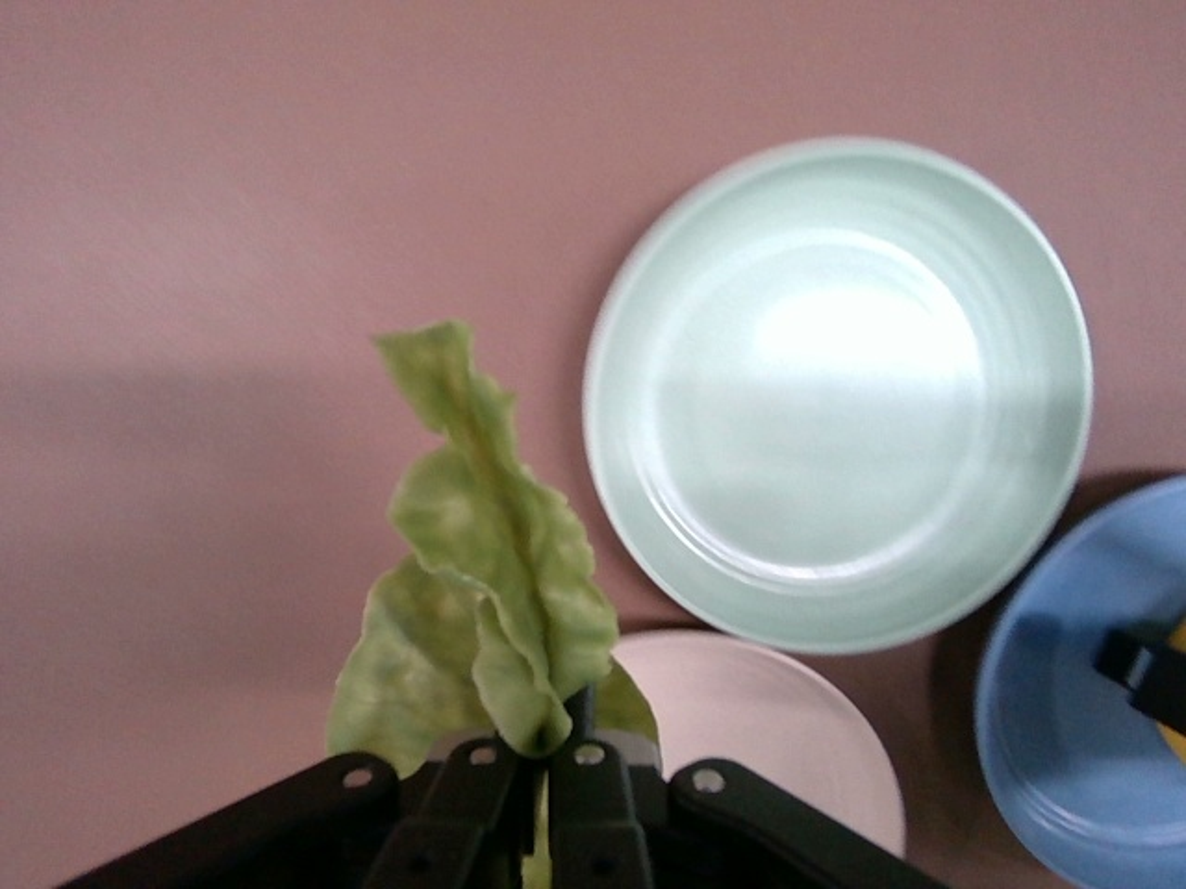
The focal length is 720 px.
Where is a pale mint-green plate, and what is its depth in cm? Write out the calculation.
Pixel: (838, 375)
Edges: (837, 139), (837, 651)
Size in the image = 651 - 139 = 512 px
Physical size ~ 20.0 cm
Distance = focal length * physical size / size in the image = 720 * 20.0 / 512 = 28.1 cm
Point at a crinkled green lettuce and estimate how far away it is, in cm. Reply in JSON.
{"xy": [492, 625], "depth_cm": 12.7}
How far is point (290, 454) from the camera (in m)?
0.299
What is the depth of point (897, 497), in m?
0.305
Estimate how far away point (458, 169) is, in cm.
28.4
